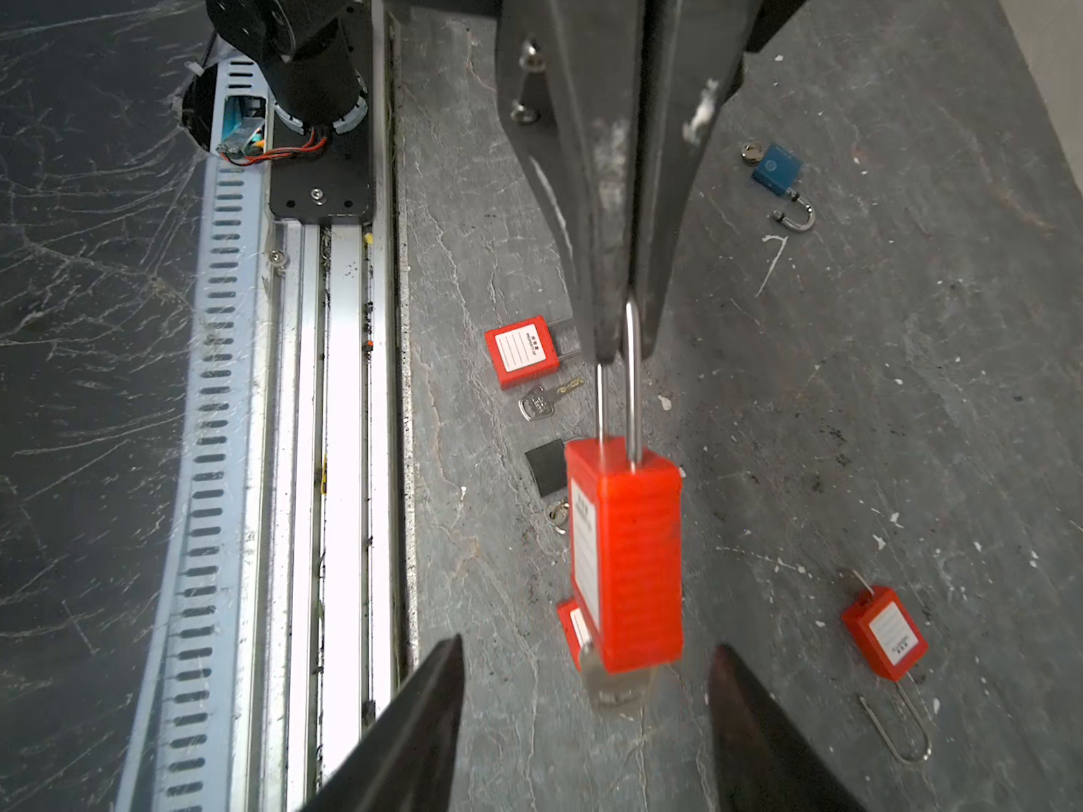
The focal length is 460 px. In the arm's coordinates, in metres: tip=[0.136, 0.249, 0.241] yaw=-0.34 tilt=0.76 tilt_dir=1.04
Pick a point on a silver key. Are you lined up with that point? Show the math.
Silver key: at (539, 401)
Going straight down, the gripper lands at: (519, 580)
Gap right in the image ≈ 0.011 m
Gap up in the image ≈ 0.118 m
Image right, in the arm's axes = (cos(yaw), sin(yaw)) = (cos(-0.34), sin(-0.34)) = (0.943, -0.333)
Image up, in the arm's axes = (-sin(yaw), cos(yaw)) = (0.333, 0.943)
Move = gap right * image right + gap up * image up = 0.011 * (0.943, -0.333) + 0.118 * (0.333, 0.943) = (0.050, 0.108) m
Goal = tip + move = (0.136, 0.249) + (0.050, 0.108) = (0.186, 0.357) m
Length of the move = sqrt(0.050^2 + 0.108^2) = 0.119 m
Lined up (within 0.02 m)? 0.119 >= 0.02, so no
